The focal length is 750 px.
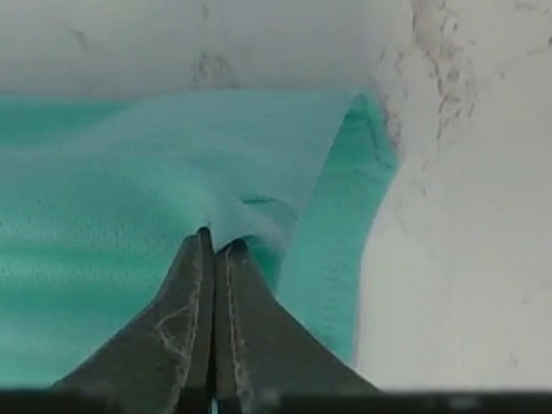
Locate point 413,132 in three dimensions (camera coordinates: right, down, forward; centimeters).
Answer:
(5.1, -2.8, 28.4)

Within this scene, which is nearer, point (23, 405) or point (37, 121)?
point (23, 405)

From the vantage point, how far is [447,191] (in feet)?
0.940

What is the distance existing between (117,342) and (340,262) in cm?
19.9

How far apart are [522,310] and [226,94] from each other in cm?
13.8

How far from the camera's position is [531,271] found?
290 millimetres

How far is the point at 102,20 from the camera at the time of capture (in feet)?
0.922

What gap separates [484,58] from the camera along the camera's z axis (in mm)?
280

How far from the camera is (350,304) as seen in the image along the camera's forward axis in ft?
0.951

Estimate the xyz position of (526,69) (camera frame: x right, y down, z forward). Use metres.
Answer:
(0.093, -0.051, 0.281)

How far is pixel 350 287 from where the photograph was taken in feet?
0.949

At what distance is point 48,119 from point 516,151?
0.580 ft

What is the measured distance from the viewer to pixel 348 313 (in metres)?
0.290

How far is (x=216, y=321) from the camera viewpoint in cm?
10.4

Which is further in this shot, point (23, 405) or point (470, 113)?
point (470, 113)

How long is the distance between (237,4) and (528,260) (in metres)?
0.146

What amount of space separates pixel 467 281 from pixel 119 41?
161mm

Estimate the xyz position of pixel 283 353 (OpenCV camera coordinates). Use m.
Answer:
(0.001, 0.017, 0.090)

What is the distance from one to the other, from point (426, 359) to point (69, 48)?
0.599 feet

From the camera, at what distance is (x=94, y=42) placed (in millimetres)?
282
